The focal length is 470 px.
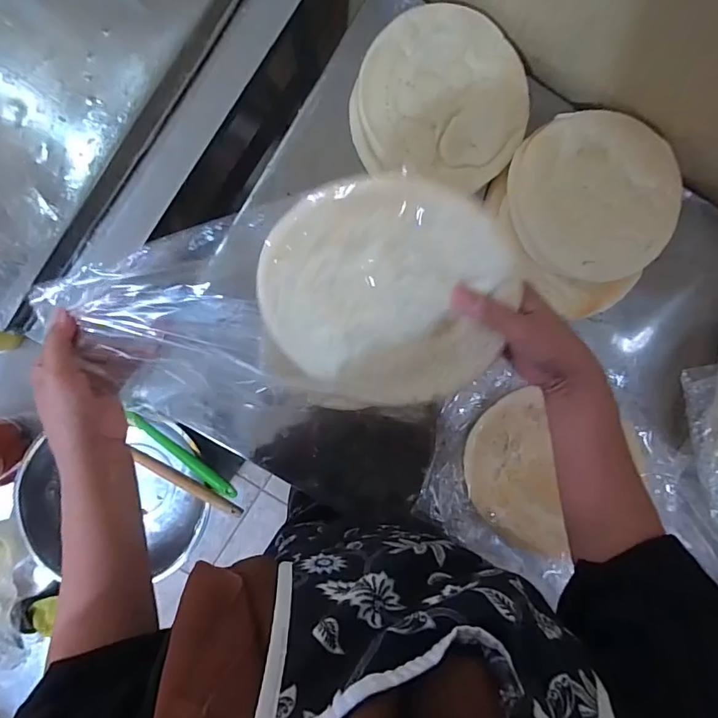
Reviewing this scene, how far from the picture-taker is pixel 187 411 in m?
0.604

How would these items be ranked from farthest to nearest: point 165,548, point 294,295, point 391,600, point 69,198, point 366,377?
point 165,548 > point 69,198 > point 366,377 > point 294,295 > point 391,600

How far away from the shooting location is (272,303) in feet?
1.283

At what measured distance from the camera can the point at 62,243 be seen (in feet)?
1.689

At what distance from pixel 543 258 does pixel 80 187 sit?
532mm

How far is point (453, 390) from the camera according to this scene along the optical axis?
40.6 cm

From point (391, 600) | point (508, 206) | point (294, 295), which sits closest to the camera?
point (391, 600)

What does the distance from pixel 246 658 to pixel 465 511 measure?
418 millimetres

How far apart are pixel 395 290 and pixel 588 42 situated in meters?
0.398

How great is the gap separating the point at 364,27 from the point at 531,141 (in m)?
0.245

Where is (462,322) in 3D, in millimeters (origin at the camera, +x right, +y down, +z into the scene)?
(85, -30, 388)

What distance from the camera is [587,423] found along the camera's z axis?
1.192ft

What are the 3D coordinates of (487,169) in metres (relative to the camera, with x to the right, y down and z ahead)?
(0.156, -0.230, 0.574)

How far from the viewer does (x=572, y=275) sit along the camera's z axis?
22.71 inches

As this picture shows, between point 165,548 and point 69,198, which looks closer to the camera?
point 69,198

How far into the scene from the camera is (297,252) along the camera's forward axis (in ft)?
1.161

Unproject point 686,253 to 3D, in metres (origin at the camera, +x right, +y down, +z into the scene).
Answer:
(0.412, -0.133, 0.596)

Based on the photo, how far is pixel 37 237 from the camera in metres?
0.503

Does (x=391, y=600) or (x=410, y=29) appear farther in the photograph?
(x=410, y=29)

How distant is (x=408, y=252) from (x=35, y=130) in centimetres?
44.0

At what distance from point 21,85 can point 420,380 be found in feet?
1.701

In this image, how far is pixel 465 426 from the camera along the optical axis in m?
0.617

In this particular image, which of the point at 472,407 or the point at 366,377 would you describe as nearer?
the point at 366,377
